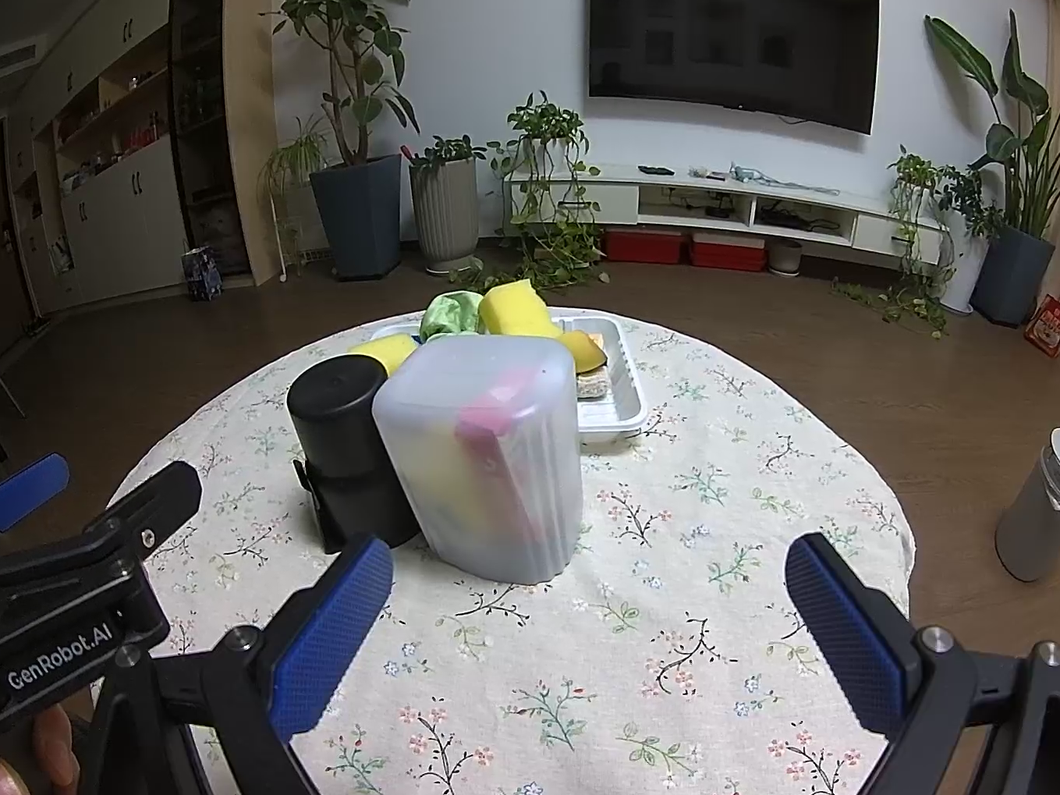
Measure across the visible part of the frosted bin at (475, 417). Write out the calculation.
True size ≈ 14.9 cm
Edges: (470, 335), (485, 578)
Apparent size = √((485 - 470)² + (578 - 335)²) = 243 px
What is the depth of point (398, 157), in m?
1.793
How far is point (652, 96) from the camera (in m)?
1.733
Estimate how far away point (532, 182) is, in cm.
167.7
